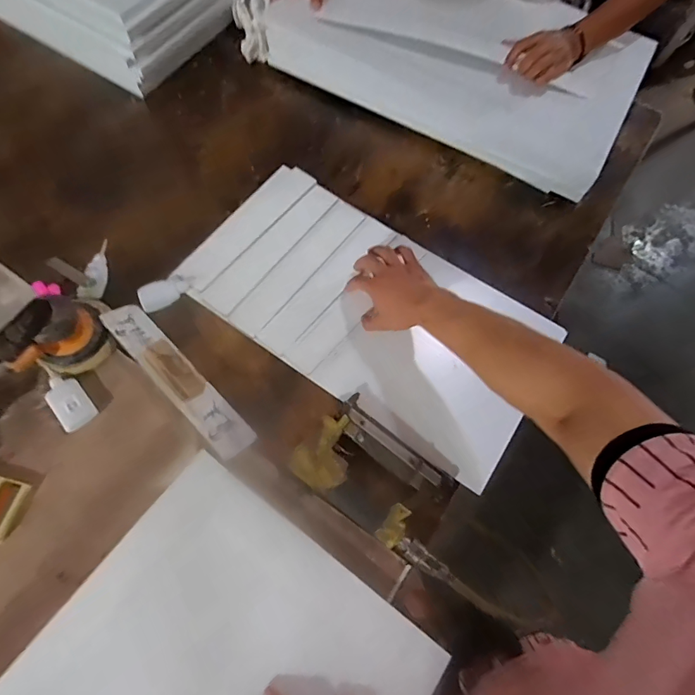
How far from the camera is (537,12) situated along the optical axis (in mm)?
902

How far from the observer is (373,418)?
24.04 inches

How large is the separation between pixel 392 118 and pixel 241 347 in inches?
21.82

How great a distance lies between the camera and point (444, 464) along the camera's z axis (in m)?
0.599

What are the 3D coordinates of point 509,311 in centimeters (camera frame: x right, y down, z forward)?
(26.9, -5.9, 70.6)

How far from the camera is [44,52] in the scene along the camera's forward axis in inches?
33.67

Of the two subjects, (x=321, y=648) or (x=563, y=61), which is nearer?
(x=321, y=648)

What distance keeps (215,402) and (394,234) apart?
1.296ft

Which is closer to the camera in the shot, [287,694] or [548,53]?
[287,694]

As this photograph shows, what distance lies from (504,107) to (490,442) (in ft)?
1.971

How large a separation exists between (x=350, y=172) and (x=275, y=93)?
255 millimetres

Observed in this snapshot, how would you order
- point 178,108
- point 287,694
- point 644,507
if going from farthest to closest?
point 178,108 > point 287,694 > point 644,507

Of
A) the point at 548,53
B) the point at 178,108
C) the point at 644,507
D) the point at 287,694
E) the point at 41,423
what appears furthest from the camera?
the point at 178,108

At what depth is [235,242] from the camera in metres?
0.709

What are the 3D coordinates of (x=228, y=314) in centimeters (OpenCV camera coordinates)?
(-18.4, -5.2, 66.0)

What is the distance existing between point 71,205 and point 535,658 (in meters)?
0.972

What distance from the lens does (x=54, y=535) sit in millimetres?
539

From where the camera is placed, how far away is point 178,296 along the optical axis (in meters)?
0.667

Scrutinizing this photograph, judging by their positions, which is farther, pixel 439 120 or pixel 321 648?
pixel 439 120

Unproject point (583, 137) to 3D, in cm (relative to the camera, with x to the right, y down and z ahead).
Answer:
(41.6, -37.0, 74.7)

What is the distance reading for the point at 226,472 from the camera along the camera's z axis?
563 millimetres

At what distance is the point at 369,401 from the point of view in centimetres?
61.8

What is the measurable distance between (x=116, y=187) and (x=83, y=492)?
1.701 feet
